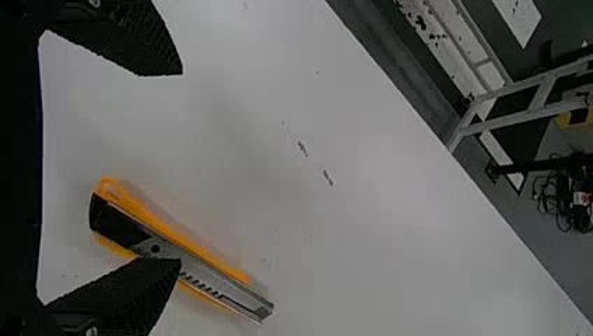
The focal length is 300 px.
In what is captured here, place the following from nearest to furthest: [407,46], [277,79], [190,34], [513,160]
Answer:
[190,34] < [277,79] < [407,46] < [513,160]

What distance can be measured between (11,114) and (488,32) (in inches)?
86.43

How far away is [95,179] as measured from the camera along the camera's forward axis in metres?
0.20

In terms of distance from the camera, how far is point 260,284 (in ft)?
0.80

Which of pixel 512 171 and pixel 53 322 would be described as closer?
pixel 53 322

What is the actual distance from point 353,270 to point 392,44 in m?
1.35

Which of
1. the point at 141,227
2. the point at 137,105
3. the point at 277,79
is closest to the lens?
the point at 141,227

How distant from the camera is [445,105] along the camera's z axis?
150.2 cm

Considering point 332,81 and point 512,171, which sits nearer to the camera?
point 332,81

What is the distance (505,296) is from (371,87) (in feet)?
1.01

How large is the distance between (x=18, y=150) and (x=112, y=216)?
0.403 ft

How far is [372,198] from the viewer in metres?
0.30

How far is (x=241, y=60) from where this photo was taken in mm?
261

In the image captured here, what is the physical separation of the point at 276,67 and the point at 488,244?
329mm

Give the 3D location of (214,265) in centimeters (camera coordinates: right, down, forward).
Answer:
(-5.9, 7.1, 21.8)

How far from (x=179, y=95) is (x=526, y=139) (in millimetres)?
2107

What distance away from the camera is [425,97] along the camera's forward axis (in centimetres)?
144.8

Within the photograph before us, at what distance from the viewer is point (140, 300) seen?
0.440ft

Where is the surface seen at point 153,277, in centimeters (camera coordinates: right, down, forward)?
(-7.1, 5.5, 14.9)

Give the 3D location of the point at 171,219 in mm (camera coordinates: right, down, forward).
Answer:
(-92, 39, 222)

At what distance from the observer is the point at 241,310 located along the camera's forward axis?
222 millimetres

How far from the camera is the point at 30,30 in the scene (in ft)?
0.27

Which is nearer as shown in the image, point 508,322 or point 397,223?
point 397,223
